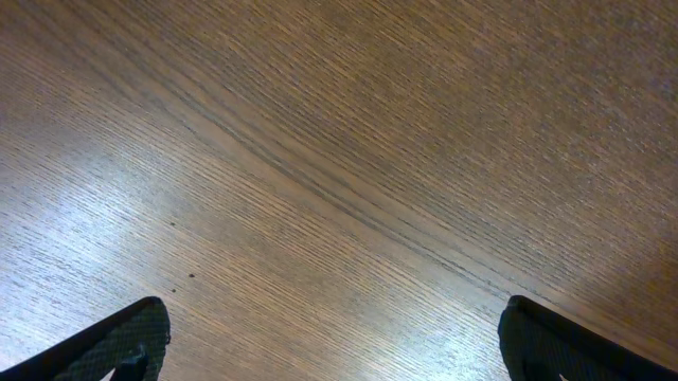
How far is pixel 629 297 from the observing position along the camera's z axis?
181 millimetres

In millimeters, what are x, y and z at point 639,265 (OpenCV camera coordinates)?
(154, 38, 176)

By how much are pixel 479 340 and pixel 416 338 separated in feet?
0.117

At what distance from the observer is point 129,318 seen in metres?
0.078

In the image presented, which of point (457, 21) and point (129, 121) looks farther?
point (129, 121)

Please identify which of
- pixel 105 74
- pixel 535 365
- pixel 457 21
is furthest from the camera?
pixel 105 74

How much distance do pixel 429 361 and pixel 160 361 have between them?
0.162 meters

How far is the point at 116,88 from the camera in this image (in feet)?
0.571

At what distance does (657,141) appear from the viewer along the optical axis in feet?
0.519

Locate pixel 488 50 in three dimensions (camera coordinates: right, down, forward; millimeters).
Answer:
(67, -64, 154)

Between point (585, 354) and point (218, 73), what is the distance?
0.564ft

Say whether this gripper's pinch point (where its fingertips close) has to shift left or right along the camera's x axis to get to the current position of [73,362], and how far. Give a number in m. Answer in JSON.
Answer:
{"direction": "left", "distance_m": 0.048}

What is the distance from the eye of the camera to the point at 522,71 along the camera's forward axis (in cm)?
15.5

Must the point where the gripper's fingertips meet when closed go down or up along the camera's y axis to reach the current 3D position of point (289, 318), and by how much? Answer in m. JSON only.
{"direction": "down", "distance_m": 0.042}

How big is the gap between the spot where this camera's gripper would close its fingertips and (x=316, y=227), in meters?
0.093

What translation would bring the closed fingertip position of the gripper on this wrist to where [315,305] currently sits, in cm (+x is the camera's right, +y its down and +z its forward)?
(-1.4, 3.3, 10.5)

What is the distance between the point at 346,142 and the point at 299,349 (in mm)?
131

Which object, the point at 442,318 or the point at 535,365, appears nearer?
the point at 535,365

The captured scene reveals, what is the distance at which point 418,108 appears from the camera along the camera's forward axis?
16.4 centimetres

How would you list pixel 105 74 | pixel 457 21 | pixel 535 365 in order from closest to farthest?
pixel 535 365, pixel 457 21, pixel 105 74

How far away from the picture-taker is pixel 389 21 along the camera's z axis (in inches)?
6.06

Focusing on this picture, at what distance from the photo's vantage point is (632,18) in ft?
0.476

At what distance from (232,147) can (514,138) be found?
13.9 centimetres

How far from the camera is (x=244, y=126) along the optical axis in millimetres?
173

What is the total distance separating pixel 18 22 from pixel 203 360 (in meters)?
0.211

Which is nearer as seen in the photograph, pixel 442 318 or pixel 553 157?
pixel 553 157

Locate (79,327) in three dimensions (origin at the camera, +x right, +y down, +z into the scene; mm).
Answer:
(-169, 89, 221)
